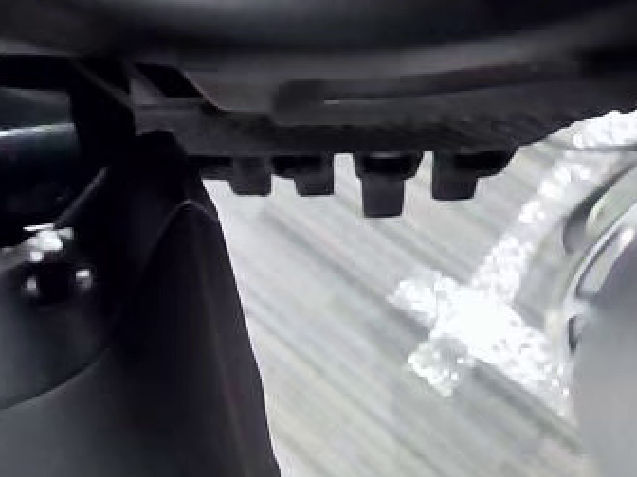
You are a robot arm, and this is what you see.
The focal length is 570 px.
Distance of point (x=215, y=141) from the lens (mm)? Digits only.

83

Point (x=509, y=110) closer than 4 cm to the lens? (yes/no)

no

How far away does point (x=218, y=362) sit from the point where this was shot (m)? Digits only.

0.070

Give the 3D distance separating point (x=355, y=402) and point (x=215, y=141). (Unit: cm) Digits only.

66.0

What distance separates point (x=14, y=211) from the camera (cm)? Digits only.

6.0

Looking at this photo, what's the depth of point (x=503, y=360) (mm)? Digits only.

646

